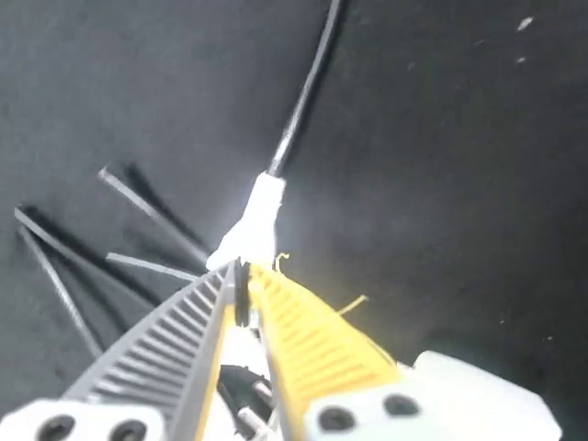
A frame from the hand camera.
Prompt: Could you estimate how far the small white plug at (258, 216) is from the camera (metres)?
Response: Roughly 0.152 m.

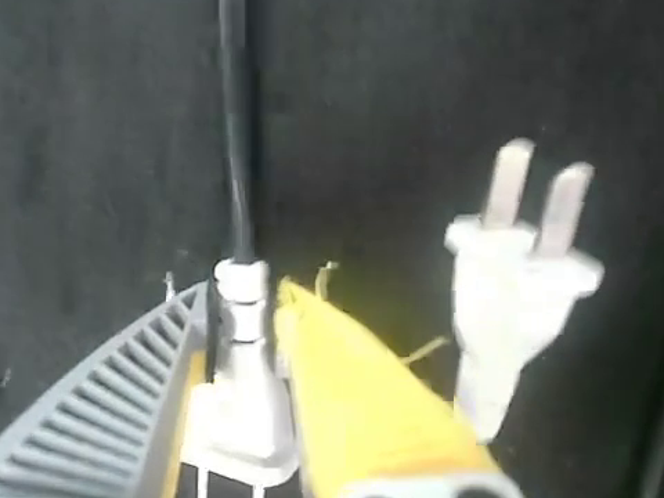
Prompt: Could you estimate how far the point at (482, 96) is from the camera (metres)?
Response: Roughly 0.113 m.

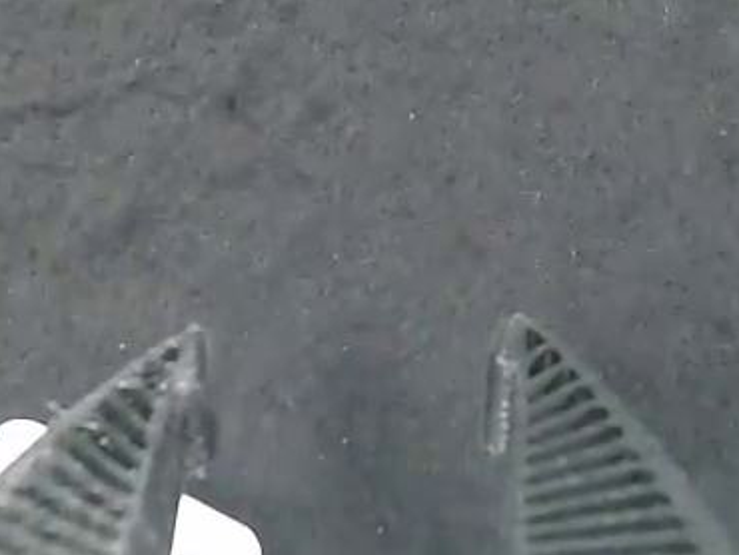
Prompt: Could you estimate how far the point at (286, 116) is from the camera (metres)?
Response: Roughly 0.185 m.

